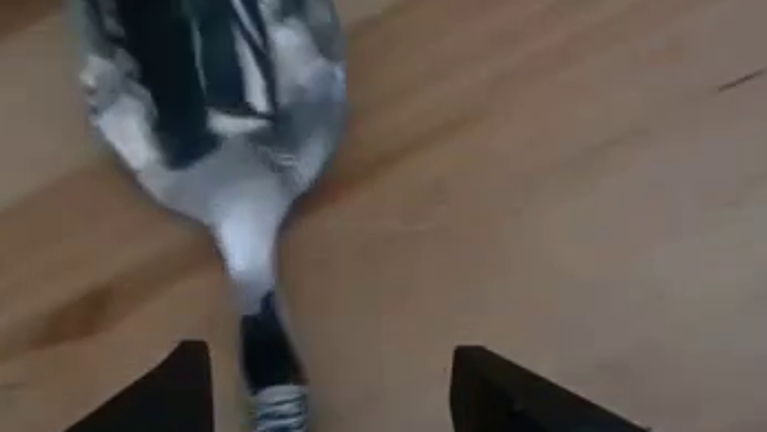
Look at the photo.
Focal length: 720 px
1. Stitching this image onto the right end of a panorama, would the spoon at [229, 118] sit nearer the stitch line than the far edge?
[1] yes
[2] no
[1] yes
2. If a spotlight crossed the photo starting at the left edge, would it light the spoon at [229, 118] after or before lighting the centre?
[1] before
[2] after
[1] before
